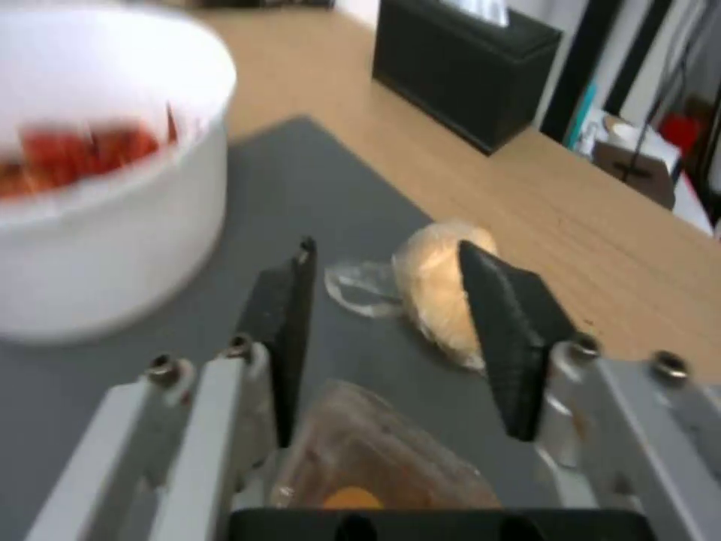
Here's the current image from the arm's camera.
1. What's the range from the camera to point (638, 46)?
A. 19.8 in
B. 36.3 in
B
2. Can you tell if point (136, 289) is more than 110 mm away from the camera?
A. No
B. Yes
B
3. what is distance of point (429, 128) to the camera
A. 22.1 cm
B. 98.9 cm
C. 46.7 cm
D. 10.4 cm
C
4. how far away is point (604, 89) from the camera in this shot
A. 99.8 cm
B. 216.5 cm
A
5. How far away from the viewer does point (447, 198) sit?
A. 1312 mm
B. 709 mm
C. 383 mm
C
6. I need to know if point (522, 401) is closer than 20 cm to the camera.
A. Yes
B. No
A
